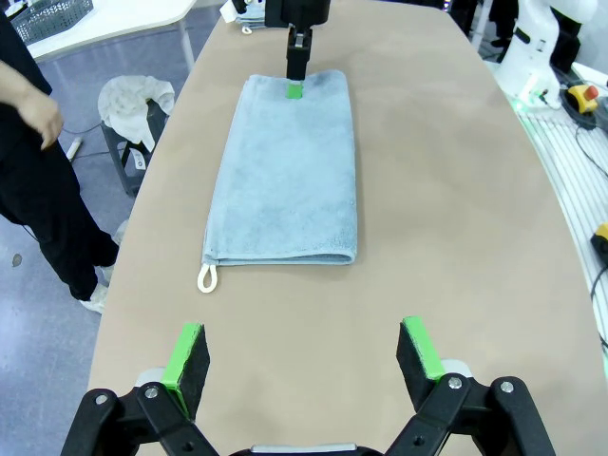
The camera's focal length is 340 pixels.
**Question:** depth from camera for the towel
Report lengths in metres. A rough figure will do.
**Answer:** 0.43 m

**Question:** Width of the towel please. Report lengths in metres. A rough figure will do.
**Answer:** 0.18 m

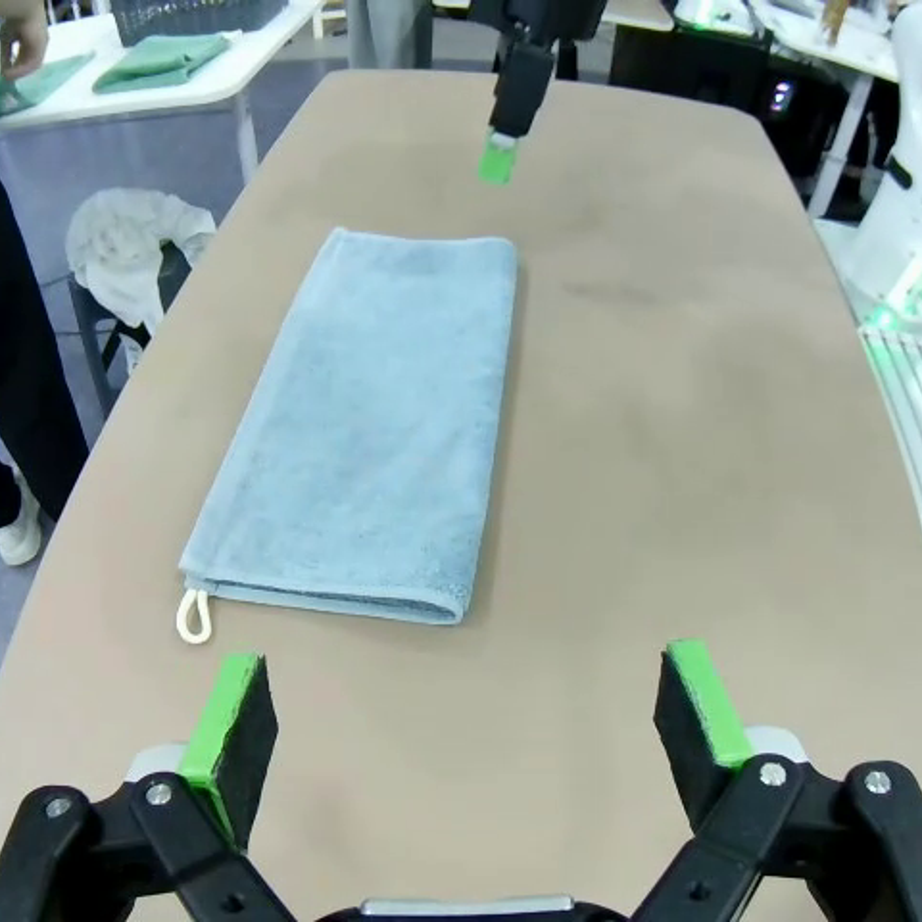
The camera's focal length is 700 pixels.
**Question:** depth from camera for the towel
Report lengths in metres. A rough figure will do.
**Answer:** 0.46 m

